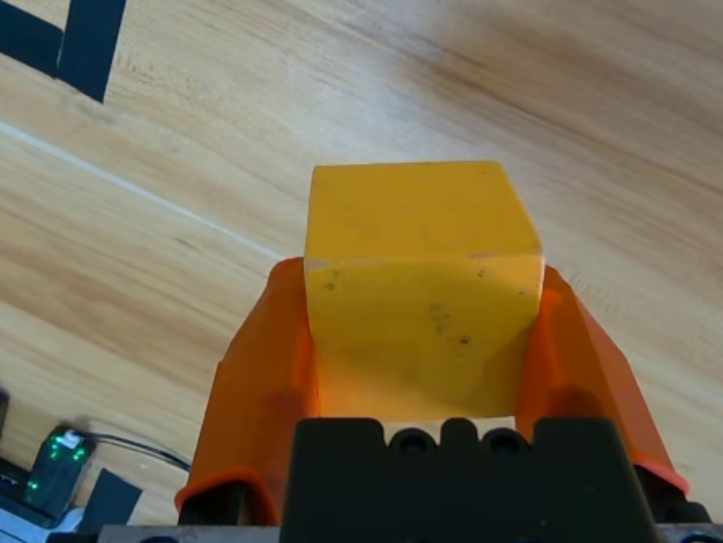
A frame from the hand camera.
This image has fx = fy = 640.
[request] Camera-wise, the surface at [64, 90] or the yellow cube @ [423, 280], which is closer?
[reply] The yellow cube @ [423, 280], I think.
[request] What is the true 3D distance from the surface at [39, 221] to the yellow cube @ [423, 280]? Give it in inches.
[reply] Close to 8.7 inches.
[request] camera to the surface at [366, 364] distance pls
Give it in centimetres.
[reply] Depth: 13.0 centimetres.
